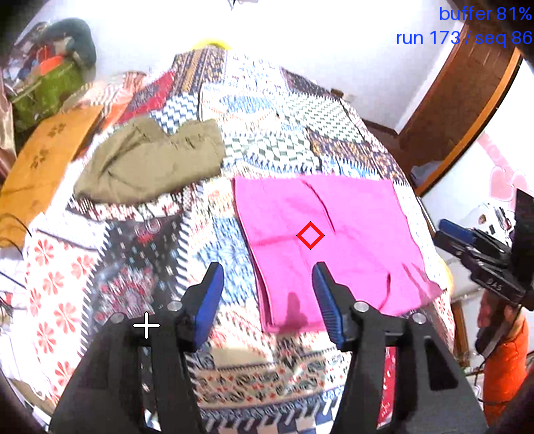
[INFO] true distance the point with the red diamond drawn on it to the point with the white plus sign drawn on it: 18.5 cm.
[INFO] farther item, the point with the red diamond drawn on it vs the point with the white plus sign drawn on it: The point with the red diamond drawn on it.
